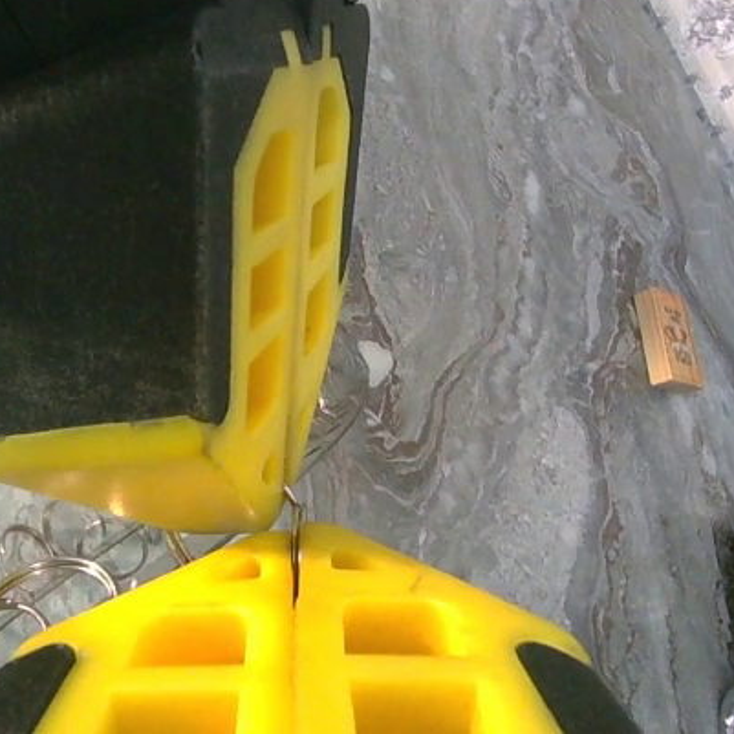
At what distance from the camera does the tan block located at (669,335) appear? It's 41.8 centimetres away.
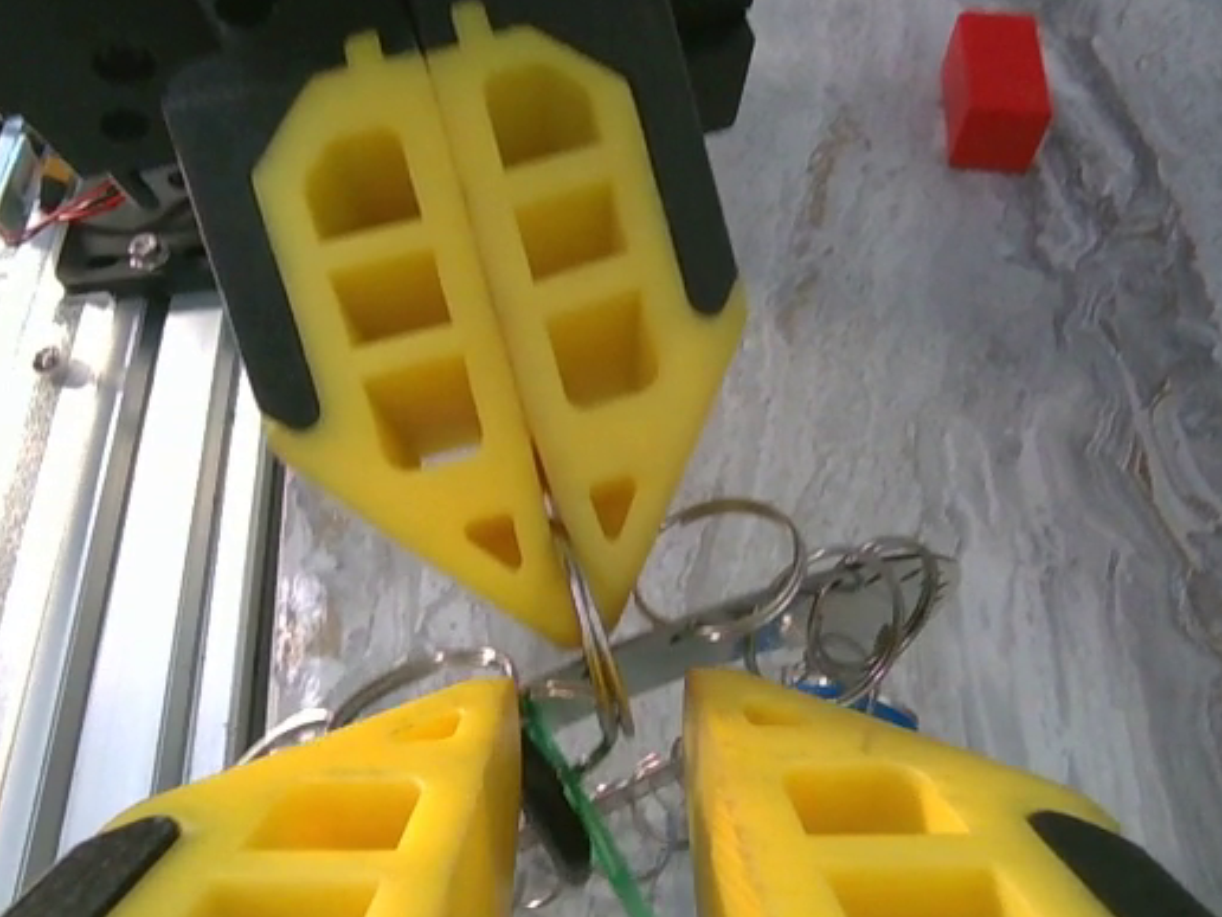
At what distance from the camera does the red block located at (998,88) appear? It's 33.6 centimetres away.
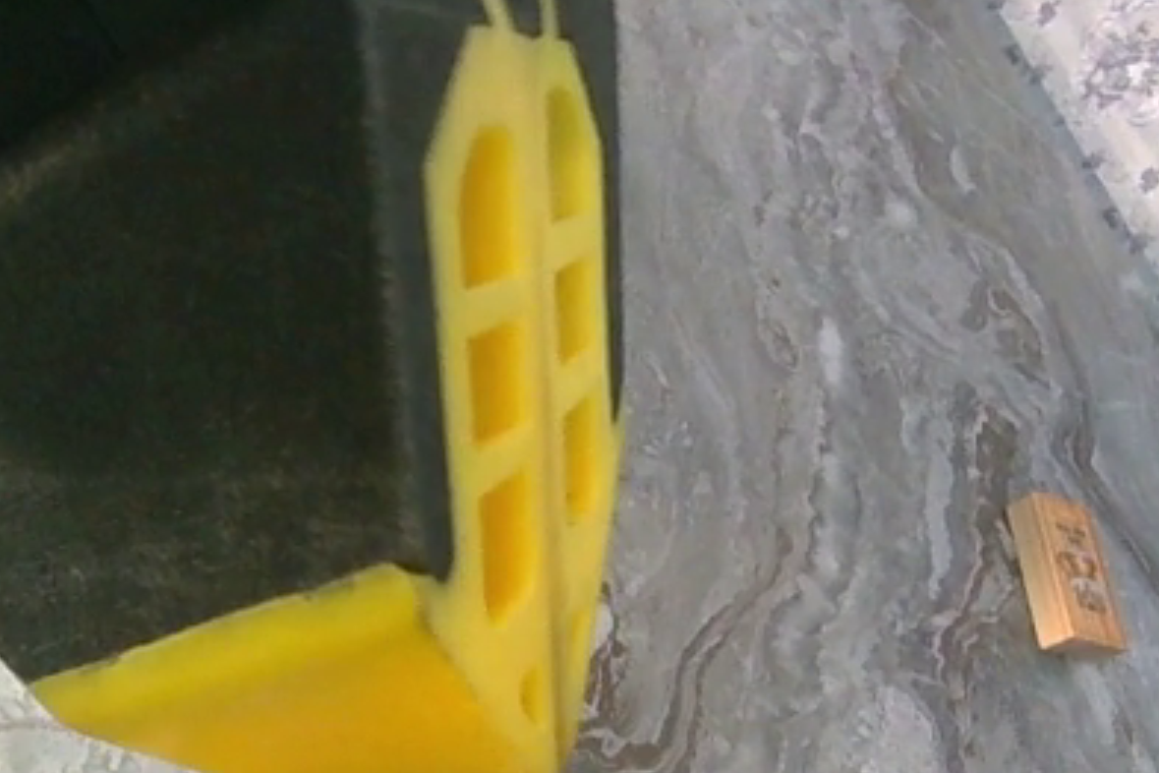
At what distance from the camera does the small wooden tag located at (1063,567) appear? It's 41.9 centimetres away.
